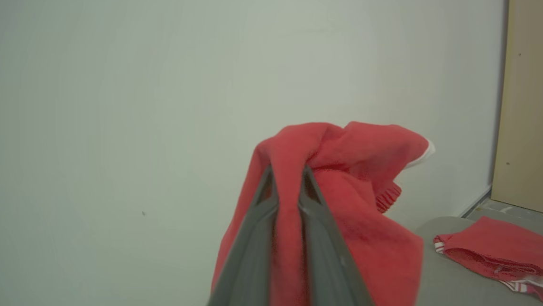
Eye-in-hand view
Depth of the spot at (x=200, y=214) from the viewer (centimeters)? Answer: 42.3 centimeters
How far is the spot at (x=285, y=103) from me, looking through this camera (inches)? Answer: 19.5 inches
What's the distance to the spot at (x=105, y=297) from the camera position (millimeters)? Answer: 350 millimeters
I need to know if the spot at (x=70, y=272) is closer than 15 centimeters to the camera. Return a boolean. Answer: False
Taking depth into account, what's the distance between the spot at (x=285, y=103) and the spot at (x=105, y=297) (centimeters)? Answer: 47.2 centimeters
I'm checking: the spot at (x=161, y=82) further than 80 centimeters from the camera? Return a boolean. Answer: False
